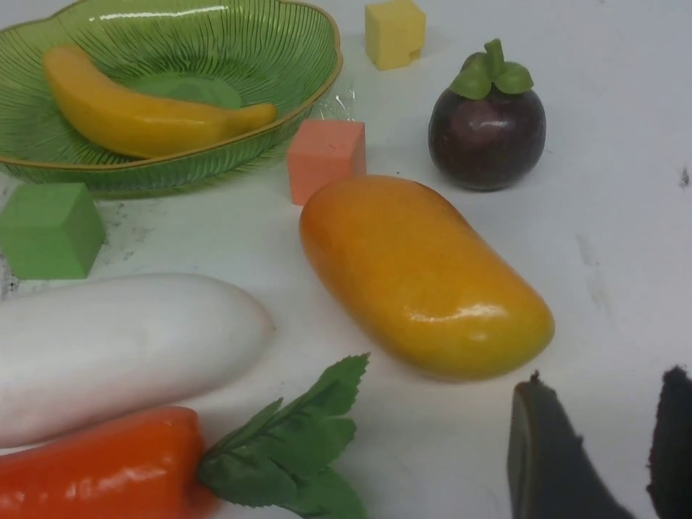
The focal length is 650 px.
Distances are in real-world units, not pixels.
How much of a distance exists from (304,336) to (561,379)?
10.9cm

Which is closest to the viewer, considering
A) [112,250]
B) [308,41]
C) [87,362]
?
[87,362]

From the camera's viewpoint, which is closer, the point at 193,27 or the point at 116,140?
the point at 116,140

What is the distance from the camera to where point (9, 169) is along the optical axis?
338 millimetres

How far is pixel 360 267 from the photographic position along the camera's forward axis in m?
0.251

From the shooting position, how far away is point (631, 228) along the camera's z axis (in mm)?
330

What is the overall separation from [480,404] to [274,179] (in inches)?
7.29

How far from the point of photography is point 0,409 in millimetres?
226

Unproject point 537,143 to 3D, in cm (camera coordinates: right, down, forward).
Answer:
(9.8, -6.0, 33.6)

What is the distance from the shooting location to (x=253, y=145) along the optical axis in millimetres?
353

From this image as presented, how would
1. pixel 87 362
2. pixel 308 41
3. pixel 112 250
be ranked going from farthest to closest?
pixel 308 41 → pixel 112 250 → pixel 87 362

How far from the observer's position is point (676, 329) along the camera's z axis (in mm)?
280

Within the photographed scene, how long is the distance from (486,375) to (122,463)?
12.9 centimetres

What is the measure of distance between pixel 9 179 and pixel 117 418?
21.8 centimetres

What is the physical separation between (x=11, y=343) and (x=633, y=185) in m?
0.308

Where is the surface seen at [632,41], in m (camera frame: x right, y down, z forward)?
(0.210, -0.160, 0.484)

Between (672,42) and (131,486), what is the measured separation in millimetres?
470

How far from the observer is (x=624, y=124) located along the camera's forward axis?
1.317ft

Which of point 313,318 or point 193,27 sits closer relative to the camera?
point 313,318

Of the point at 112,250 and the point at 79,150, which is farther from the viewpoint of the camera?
the point at 79,150

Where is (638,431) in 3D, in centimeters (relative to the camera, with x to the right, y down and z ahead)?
(10.9, 6.4, 24.4)

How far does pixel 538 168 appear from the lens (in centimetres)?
37.2

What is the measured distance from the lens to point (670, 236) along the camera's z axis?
0.324 metres
